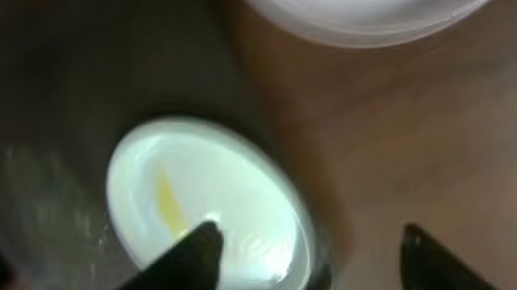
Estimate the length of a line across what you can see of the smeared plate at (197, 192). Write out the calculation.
Physical size ≈ 19.6 cm
Edge pixels: (110, 161), (313, 265)
Size in pixels = √((313 − 110)² + (265 − 161)²) = 228 px
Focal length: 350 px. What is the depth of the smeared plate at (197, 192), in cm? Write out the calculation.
Depth = focal length × physical size / size in pixels = 350 × 19.6 / 228 = 30.1 cm
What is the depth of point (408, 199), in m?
0.246
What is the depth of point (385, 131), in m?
0.234
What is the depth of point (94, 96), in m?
0.301
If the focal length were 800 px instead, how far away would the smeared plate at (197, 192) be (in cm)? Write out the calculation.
Depth = focal length × physical size / size in pixels = 800 × 19.6 / 228 = 68.8 cm
